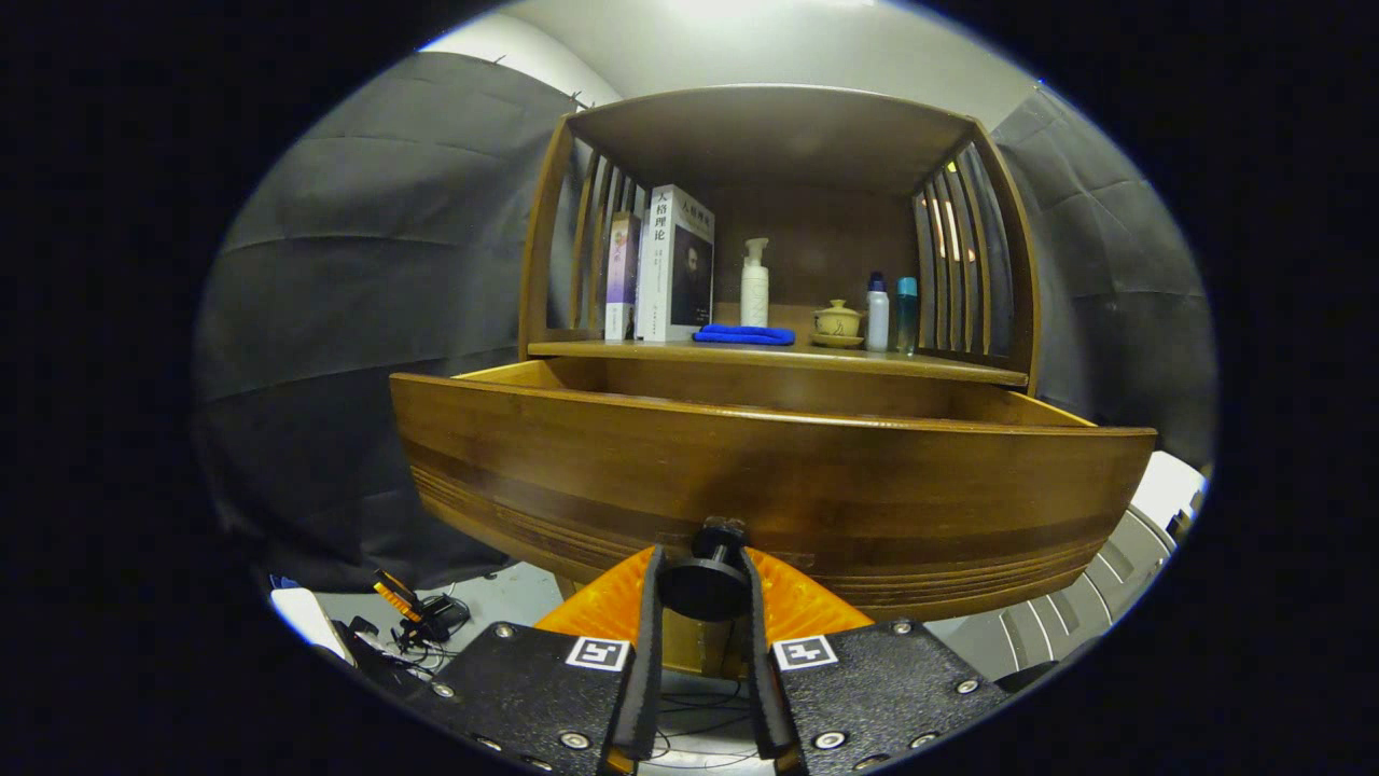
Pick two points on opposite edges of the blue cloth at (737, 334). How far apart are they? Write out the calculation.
True size ≈ 14.5 cm
Edges: (696, 332), (794, 337)
Apparent size = √((794 - 696)² + (337 - 332)²) = 98 px
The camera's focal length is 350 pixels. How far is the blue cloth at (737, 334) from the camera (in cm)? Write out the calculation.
Depth = focal length · true size / apparent size = 350 · 14.5 / 98 = 51.8 cm
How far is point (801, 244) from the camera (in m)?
0.593
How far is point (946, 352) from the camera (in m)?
0.434
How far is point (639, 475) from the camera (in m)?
0.157
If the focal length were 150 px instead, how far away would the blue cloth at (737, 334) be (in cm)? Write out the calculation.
Depth = focal length · true size / apparent size = 150 · 14.5 / 98 = 22.2 cm
